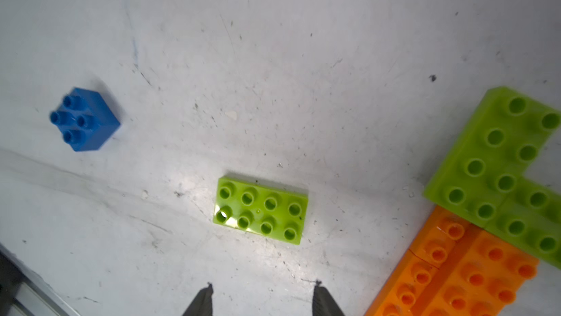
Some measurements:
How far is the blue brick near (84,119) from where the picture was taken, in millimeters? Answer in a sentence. The blue brick near (84,119) is at a depth of 164 millimeters.
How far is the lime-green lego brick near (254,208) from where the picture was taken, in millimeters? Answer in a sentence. The lime-green lego brick near (254,208) is at a depth of 155 millimeters.
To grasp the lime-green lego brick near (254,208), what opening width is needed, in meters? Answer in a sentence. The lime-green lego brick near (254,208) measures 0.031 meters across.
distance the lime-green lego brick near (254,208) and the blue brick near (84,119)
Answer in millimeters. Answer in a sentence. The segment joining the lime-green lego brick near (254,208) and the blue brick near (84,119) has a length of 136 millimeters.
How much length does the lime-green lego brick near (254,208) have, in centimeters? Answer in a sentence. Lengthwise, the lime-green lego brick near (254,208) comes in at around 6.1 centimeters.
